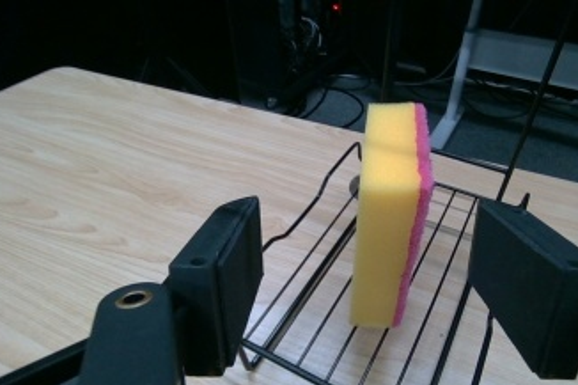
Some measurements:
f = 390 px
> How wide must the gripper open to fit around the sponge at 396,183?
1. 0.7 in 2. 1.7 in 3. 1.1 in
3.
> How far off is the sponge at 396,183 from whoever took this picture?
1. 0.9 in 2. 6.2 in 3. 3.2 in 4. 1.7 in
2.
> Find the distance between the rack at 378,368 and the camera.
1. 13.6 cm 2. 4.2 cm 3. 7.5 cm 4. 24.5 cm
4.
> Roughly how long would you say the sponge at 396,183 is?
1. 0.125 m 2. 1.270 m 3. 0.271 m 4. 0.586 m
1.
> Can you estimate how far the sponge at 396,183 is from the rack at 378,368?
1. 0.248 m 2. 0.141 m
2.
